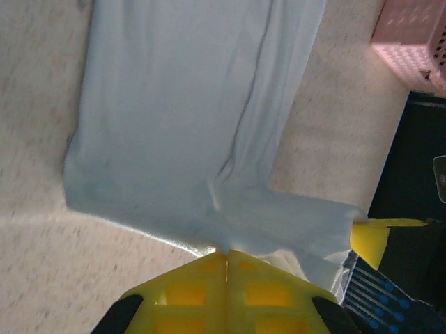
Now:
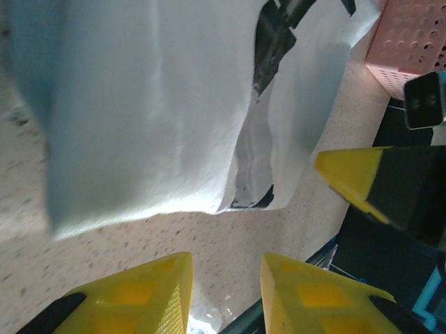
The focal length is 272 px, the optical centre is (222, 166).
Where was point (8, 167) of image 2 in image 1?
[71, 34]
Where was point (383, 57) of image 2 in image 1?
[386, 36]
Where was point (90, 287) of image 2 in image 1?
on the gripper
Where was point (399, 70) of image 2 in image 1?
[401, 44]
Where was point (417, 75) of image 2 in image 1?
[417, 46]
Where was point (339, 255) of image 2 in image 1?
hidden
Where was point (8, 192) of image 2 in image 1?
[69, 53]
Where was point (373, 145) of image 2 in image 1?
[395, 141]
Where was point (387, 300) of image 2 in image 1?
on the gripper
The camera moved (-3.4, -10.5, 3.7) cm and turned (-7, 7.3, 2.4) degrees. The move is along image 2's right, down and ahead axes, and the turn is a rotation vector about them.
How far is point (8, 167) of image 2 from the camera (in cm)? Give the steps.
Match in image 1: (71, 34)
Lens distortion: small
Without the rotation = (71, 34) rotated by (7, -7.3, -2.4) degrees = (1, -16)
Disparity in y = -16 − 167 = -183 px
Pixels from centre = -16 − 166 = -182 px
Depth = (focal length × move down − pixels from centre × move ahead) ÷ disparity = (272 × (-10.5) − (-182) × 3.7) ÷ (-183) = (-2856 − (-673.4)) ÷ (-183) = -2182.6 ÷ (-183) = 11.9 cm
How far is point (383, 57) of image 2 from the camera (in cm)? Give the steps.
Match in image 1: (386, 36)
Lens distortion: small
Without the rotation = (386, 36) rotated by (7, -7.3, -2.4) degrees = (345, -3)
Disparity in y = -3 − 57 = -60 px
Pixels from centre = -3 − 166 = -169 px
Depth = (focal length × move down − pixels from centre × move ahead) ÷ disparity = (272 × (-10.5) − (-169) × 3.7) ÷ (-60) = (-2856 − (-625.3)) ÷ (-60) = -2230.7 ÷ (-60) = 37.2 cm
